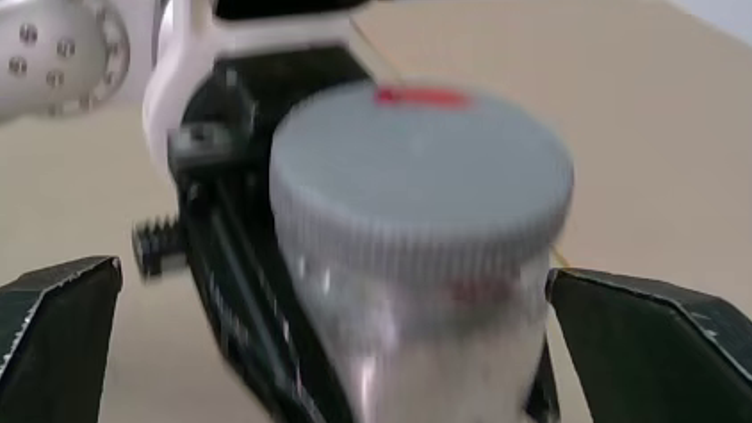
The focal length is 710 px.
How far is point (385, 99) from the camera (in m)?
0.126
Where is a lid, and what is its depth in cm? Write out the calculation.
Location: (396, 182)
Edge pixels: (269, 174), (571, 193)
Size in pixels = sqrt((571 - 269)^2 + (193 - 174)^2) = 303 px
Actual size: about 4.5 cm
Distance = focal length * actual size / size in pixels = 710 * 4.5 / 303 = 10.5 cm
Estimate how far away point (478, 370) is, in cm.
11.3
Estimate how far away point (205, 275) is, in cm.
14.2
